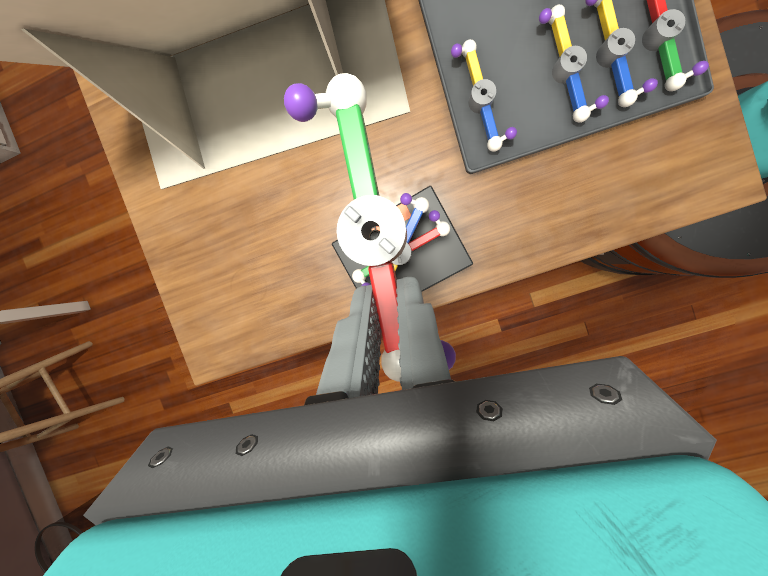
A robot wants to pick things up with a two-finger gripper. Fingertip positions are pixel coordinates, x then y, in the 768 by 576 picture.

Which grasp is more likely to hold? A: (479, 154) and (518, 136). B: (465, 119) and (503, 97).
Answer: B

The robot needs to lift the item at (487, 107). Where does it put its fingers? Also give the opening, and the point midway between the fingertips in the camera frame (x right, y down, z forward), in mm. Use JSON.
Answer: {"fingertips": [[462, 110], [499, 91]], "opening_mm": 55, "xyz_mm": [136, -262, 407]}

